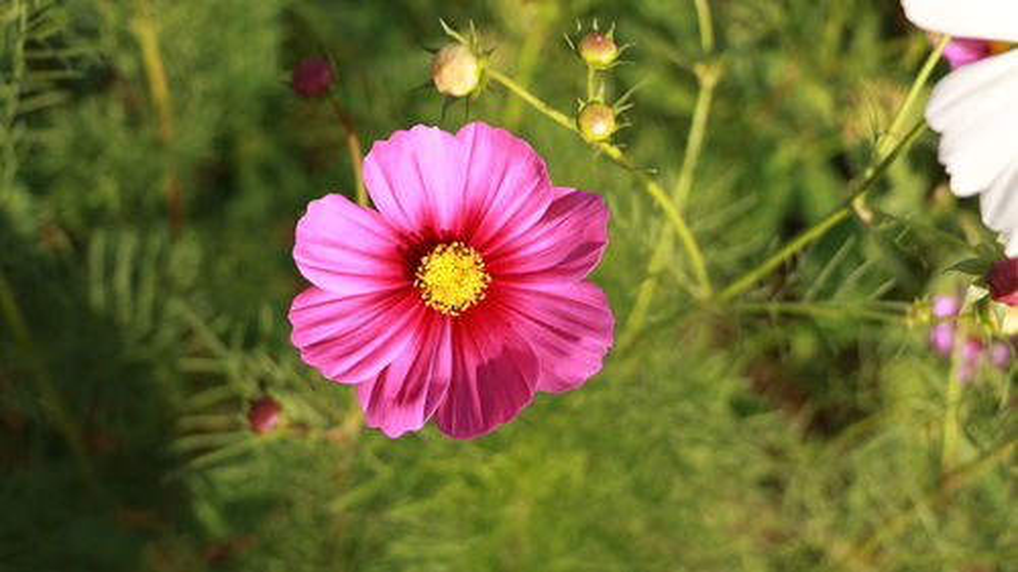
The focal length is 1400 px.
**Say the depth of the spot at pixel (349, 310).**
30.2 centimetres.

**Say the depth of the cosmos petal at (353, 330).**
30.1 centimetres.

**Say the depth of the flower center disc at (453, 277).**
30.9 centimetres.

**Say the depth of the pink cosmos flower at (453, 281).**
30.9 centimetres.

